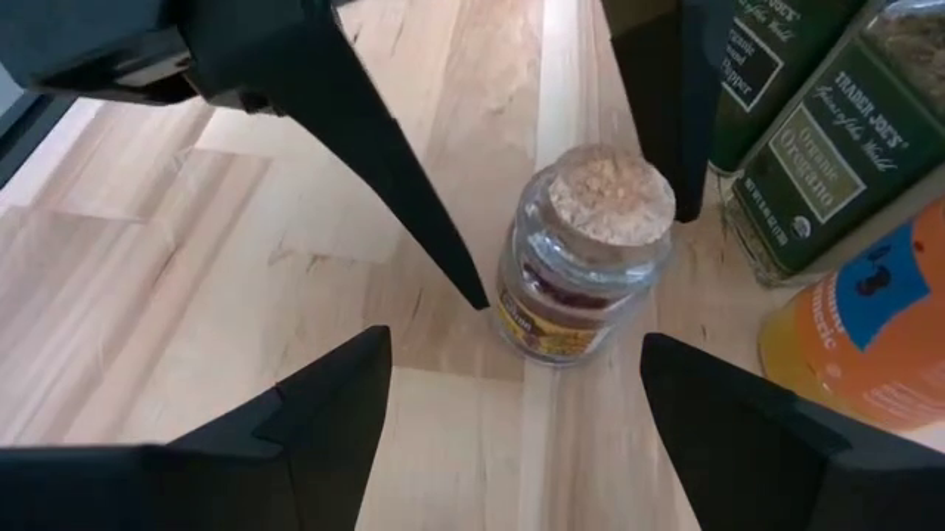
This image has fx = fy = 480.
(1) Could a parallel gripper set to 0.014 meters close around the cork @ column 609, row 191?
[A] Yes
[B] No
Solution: [B]
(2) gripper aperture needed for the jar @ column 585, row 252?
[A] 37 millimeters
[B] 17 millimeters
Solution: [A]
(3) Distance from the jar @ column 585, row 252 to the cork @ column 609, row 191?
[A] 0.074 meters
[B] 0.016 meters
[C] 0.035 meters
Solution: [B]
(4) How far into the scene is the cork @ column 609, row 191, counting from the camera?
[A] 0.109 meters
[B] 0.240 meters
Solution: [A]
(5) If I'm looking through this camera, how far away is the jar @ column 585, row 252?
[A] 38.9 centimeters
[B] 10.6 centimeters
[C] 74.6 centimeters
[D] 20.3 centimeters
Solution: [B]
